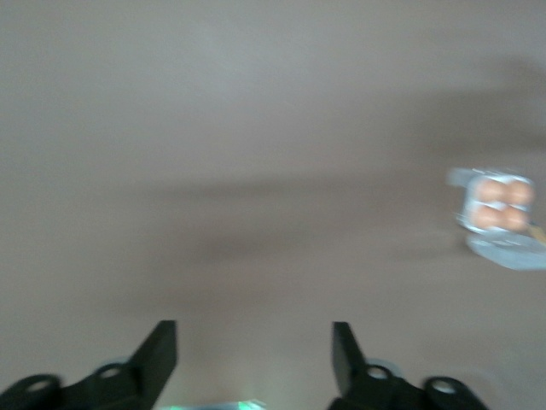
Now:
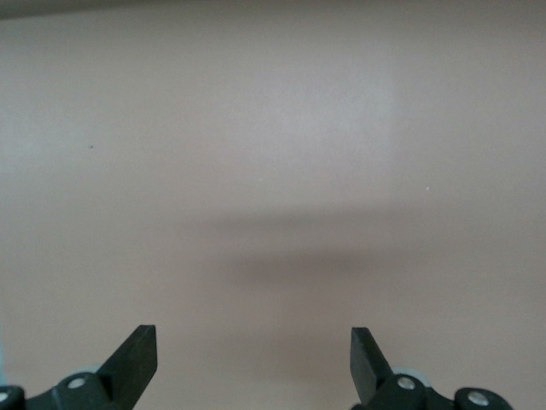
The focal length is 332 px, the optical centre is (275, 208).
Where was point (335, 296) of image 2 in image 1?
[195, 221]
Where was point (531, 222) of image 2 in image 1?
[382, 139]
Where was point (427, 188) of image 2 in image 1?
[285, 102]
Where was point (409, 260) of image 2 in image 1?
[269, 179]
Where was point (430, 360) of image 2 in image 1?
[293, 279]
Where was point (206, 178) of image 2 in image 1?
[25, 83]
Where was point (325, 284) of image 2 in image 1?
[183, 209]
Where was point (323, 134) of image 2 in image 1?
[168, 34]
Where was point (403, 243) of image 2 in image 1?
[263, 161]
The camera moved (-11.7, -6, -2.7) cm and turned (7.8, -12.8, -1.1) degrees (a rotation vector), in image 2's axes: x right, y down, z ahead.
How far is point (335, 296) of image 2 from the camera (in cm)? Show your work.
Match in image 1: (195, 221)
Lens distortion: small
With the camera's turn undone = (195, 221) rotated by (-7.8, 12.8, 1.1) degrees = (270, 265)
Parallax in x = 270 - 335 = -65 px
Pixels from centre = 270 - 275 = -5 px
Depth = (focal length * move right - pixels from centre * move ahead) / parallax = (332 * (-11.7) - (-5) * (-2.7)) / (-65) = (-3884.4 - 13.5) / (-65) = -3897.9 / (-65) = 60.0 cm
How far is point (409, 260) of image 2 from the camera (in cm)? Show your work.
Match in image 1: (269, 179)
Lens distortion: small
With the camera's turn undone = (269, 179) rotated by (-7.8, 12.8, 1.1) degrees = (344, 225)
Parallax in x = 344 - 409 = -65 px
Pixels from centre = 344 - 275 = 69 px
Depth = (focal length * move right - pixels from centre * move ahead) / parallax = (332 * (-11.7) - 69 * (-2.7)) / (-65) = (-3884.4 - (-186.3)) / (-65) = -3698.1 / (-65) = 56.9 cm
